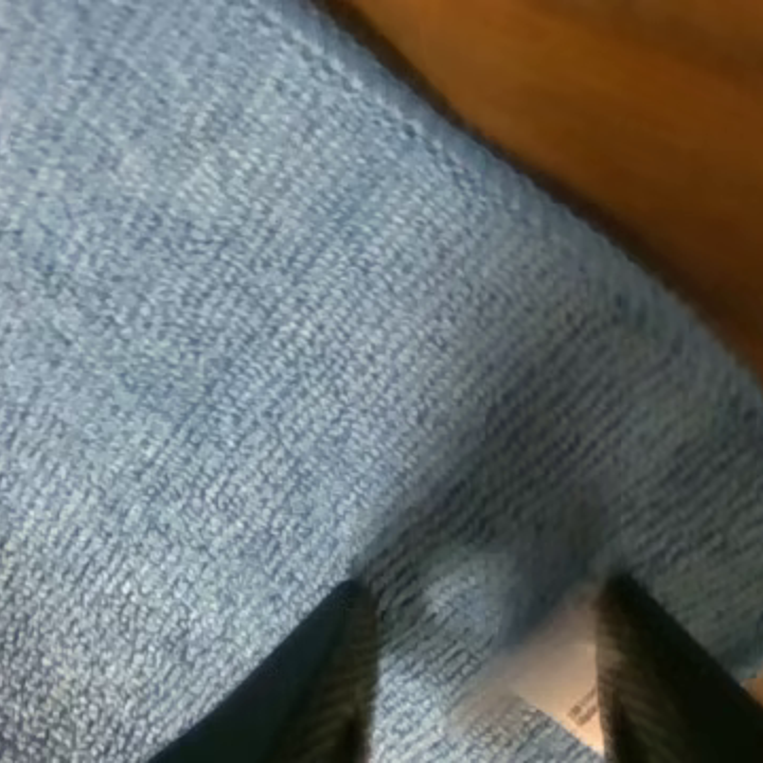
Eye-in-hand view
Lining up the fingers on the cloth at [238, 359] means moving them 31 millimetres to the left and 36 millimetres up.
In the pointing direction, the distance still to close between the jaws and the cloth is 10 millimetres.
